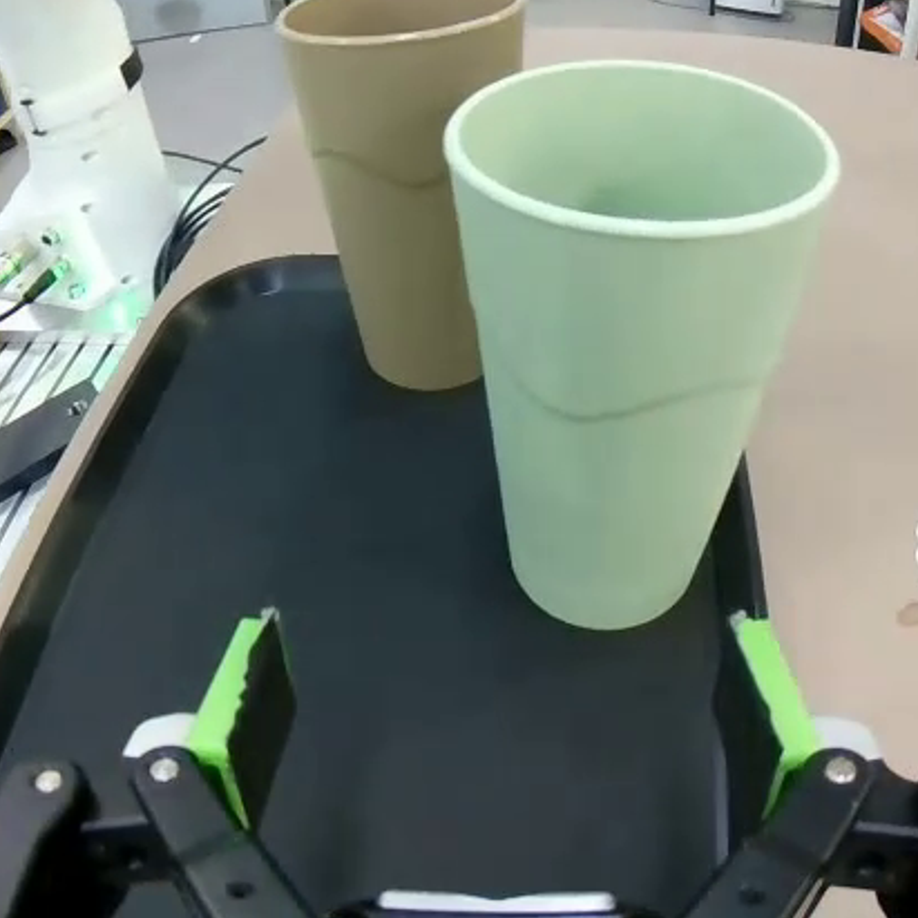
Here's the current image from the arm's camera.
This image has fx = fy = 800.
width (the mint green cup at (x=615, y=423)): 73 millimetres.
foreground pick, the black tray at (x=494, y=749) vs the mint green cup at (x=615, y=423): The mint green cup.
